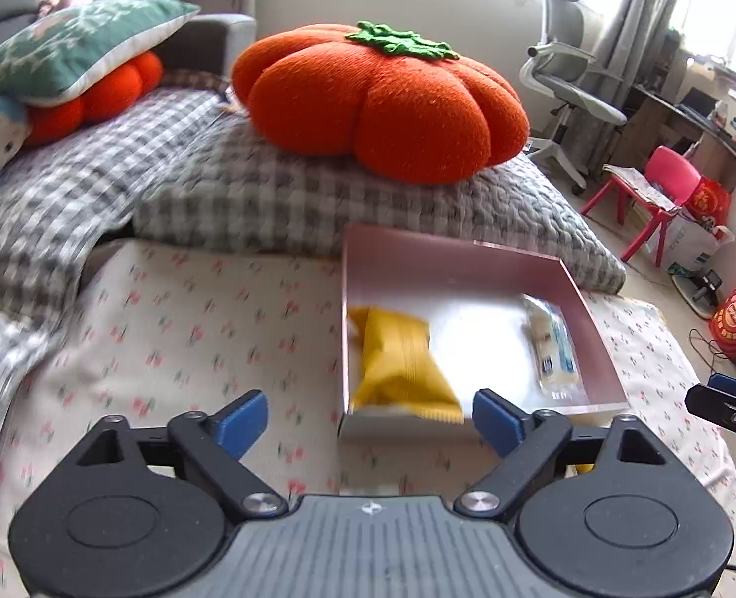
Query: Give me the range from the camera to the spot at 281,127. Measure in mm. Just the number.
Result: 330
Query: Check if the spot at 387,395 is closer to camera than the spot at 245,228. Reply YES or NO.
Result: YES
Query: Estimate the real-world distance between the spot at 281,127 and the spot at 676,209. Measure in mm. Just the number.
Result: 1624
